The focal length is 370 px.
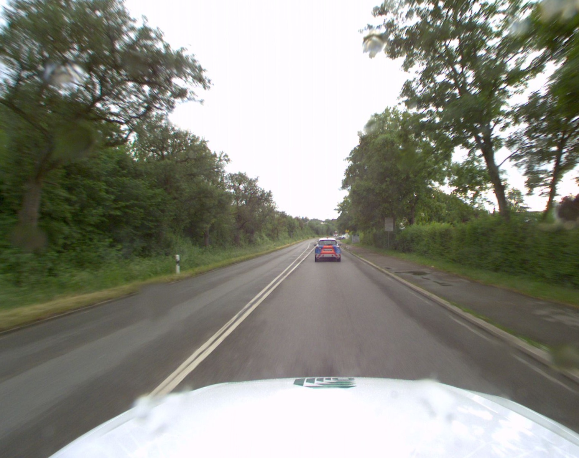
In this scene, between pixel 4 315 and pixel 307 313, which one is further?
pixel 4 315

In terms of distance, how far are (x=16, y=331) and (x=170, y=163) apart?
15991 millimetres

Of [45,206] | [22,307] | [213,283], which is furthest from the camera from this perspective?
[45,206]

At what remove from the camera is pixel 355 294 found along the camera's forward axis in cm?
940

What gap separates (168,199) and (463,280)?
17.1 meters

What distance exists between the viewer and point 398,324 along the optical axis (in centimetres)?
618

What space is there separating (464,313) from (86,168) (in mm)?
19290

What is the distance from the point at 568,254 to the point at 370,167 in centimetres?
2203

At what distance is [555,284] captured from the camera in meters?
9.09

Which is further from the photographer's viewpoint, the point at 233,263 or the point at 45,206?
the point at 233,263

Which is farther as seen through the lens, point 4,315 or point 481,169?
point 481,169

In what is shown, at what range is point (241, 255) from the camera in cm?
3207

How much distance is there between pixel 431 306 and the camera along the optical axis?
25.0ft

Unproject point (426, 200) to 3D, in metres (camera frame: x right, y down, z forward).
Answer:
(10.65, -2.16, 27.89)

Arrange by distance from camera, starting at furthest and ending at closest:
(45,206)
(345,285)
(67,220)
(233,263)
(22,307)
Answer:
(233,263), (67,220), (45,206), (345,285), (22,307)

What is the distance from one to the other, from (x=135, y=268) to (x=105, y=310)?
8.35 metres

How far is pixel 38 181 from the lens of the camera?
13.6 metres

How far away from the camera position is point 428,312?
22.9 ft

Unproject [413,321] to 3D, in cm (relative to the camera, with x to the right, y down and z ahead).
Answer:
(223, 163, 644)

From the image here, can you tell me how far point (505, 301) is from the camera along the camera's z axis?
737 cm

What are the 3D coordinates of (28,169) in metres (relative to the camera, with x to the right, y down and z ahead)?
(-9.10, -2.03, 13.94)

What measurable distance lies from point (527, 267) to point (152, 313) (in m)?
11.0

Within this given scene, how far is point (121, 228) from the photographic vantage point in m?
19.4
